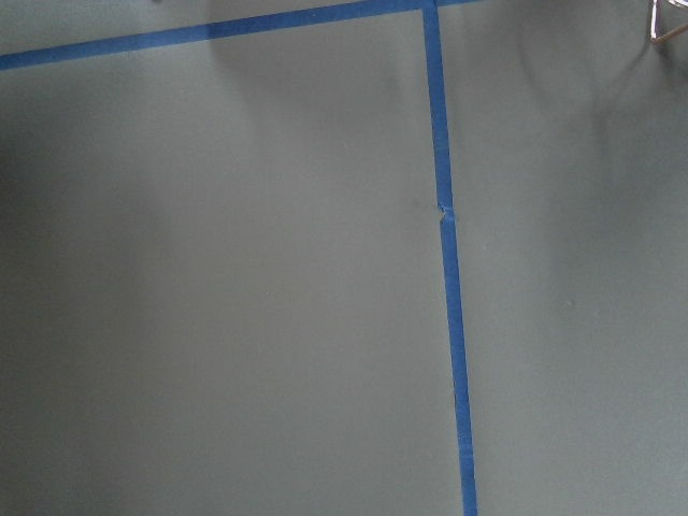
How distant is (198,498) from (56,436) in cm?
11.6

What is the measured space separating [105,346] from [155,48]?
0.210 m

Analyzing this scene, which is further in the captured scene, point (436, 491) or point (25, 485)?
point (25, 485)

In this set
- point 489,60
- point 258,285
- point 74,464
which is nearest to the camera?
point 489,60

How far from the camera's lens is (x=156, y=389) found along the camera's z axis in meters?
0.362

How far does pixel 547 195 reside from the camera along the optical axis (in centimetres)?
32.2

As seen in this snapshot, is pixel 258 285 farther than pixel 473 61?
Yes

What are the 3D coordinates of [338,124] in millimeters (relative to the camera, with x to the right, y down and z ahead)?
(-4, -89, 327)

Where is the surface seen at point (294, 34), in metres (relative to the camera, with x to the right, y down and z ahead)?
(-0.033, -0.146, 0.322)

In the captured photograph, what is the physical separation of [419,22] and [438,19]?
0.037ft

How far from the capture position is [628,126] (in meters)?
0.312

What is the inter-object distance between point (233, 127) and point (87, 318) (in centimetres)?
17.3

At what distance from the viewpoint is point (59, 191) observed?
13.73 inches

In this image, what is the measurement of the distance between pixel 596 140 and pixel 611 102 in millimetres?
24

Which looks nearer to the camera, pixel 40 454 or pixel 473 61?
pixel 473 61

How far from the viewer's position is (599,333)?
33.1 centimetres

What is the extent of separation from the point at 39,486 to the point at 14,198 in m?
0.218

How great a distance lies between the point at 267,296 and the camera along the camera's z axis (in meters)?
0.346

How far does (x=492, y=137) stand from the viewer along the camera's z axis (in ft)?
1.050

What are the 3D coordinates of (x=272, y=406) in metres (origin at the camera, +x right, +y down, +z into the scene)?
(-0.051, 0.104, 0.356)

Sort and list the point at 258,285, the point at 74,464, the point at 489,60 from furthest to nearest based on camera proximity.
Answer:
the point at 74,464 > the point at 258,285 > the point at 489,60

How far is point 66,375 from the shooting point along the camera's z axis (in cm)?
36.7

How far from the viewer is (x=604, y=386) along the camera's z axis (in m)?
0.335
